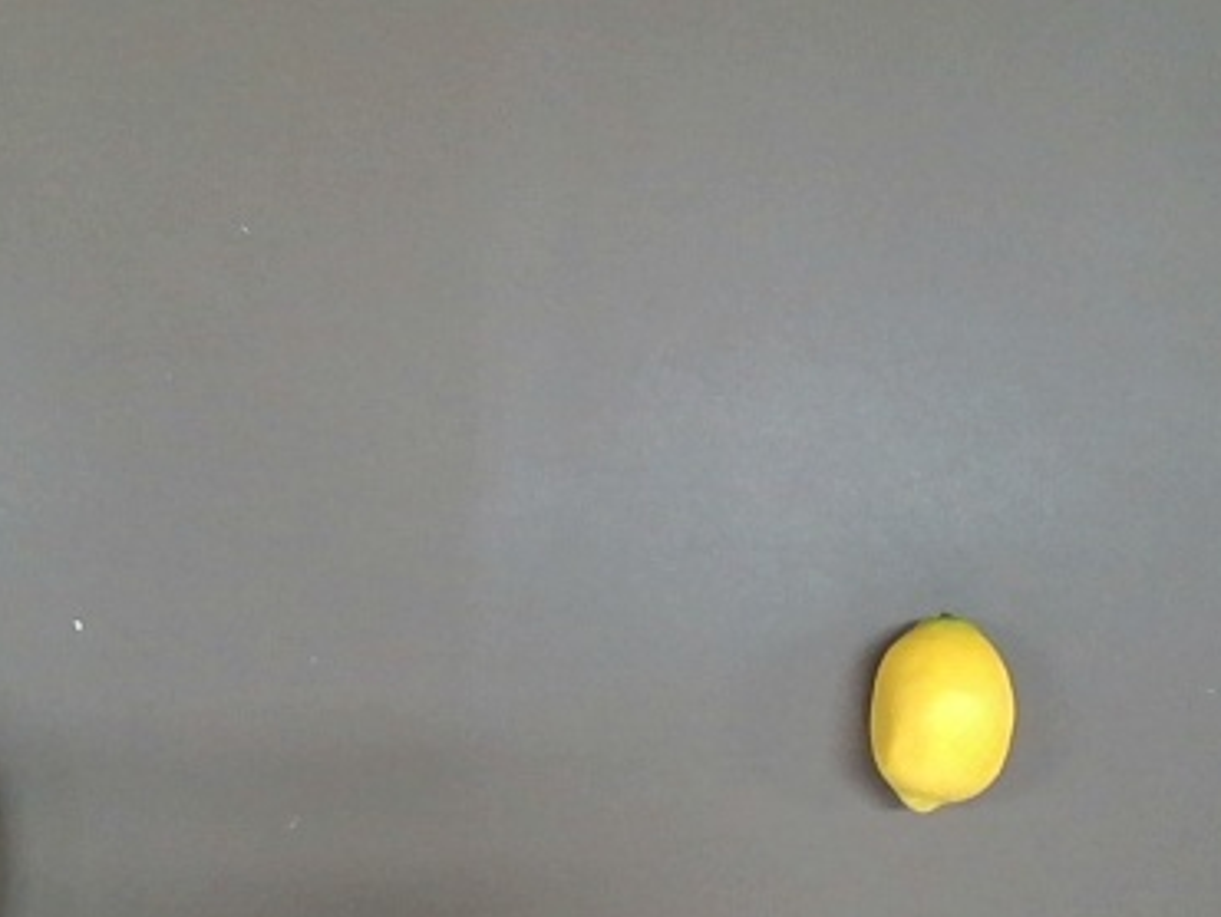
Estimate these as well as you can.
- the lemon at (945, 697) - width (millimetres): 63
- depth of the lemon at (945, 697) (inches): 22.6
